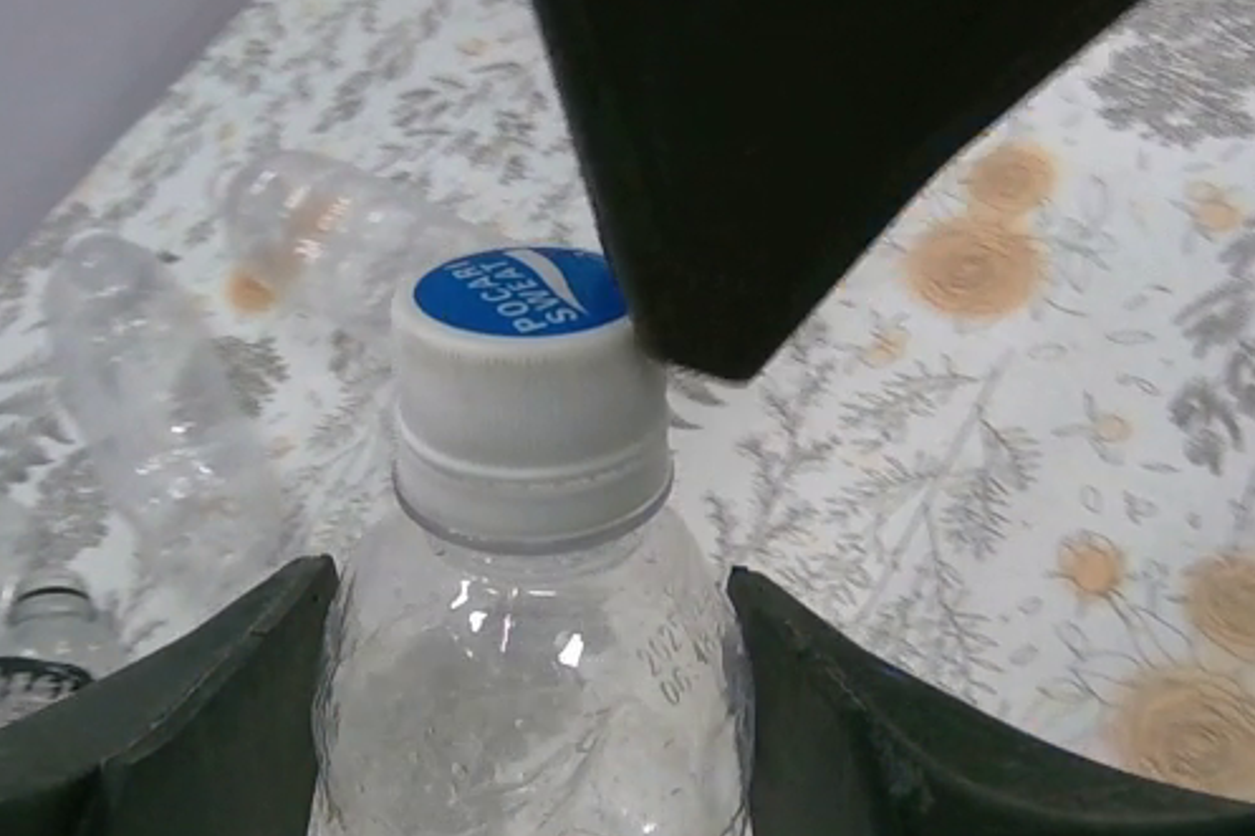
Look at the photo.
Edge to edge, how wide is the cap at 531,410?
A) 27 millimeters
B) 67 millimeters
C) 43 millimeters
A) 27 millimeters
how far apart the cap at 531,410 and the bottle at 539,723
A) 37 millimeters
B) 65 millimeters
A) 37 millimeters
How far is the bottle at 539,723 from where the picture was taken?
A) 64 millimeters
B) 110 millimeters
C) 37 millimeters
B) 110 millimeters
